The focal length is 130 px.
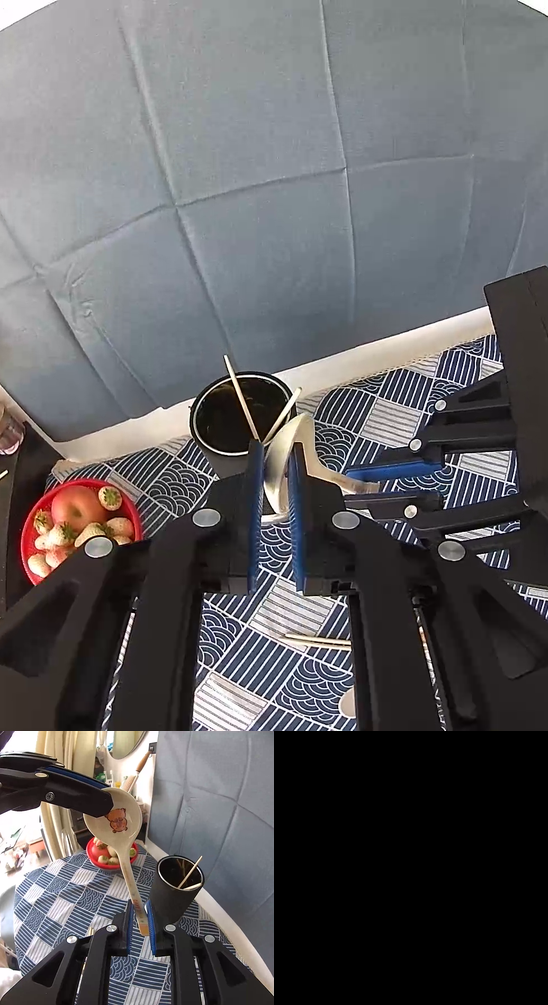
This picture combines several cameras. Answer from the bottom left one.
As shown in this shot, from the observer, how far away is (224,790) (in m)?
0.23

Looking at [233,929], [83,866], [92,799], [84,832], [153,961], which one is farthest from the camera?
[84,832]

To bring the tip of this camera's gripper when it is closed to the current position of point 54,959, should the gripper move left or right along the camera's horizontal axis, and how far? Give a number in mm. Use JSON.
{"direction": "left", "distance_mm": 47}

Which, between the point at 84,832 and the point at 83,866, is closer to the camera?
the point at 83,866

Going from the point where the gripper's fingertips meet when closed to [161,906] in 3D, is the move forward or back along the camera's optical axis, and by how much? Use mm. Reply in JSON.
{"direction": "forward", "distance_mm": 139}

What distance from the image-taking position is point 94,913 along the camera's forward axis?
0.33 meters

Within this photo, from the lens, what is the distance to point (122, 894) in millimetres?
389

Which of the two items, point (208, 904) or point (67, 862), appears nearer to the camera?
point (208, 904)

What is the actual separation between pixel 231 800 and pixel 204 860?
0.21m

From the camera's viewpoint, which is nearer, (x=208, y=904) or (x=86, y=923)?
(x=86, y=923)

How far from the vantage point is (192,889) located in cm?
21.9

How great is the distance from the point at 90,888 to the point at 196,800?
1.424 feet

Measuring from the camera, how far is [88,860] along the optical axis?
489 mm

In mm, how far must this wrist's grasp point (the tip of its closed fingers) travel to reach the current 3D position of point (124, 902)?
249

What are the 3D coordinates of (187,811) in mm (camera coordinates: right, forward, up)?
(168, 382, 188)

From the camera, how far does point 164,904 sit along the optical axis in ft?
0.85

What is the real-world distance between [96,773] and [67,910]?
1050mm

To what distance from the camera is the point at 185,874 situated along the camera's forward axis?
0.967 ft

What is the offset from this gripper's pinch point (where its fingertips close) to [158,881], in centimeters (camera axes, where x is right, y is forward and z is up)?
(3.9, 11.7, 1.3)

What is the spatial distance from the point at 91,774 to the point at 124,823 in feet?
3.56

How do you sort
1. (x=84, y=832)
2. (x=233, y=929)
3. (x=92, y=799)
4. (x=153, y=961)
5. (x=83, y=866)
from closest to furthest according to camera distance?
(x=92, y=799)
(x=153, y=961)
(x=233, y=929)
(x=83, y=866)
(x=84, y=832)

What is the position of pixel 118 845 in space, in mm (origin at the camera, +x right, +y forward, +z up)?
(-15, 100, 18)

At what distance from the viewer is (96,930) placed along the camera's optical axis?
0.30 m

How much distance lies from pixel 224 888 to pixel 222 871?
0.06 meters

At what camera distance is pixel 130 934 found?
0.08 m

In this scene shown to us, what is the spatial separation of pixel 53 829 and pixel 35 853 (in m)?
1.16

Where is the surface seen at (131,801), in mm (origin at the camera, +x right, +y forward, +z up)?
(-4, 85, 48)
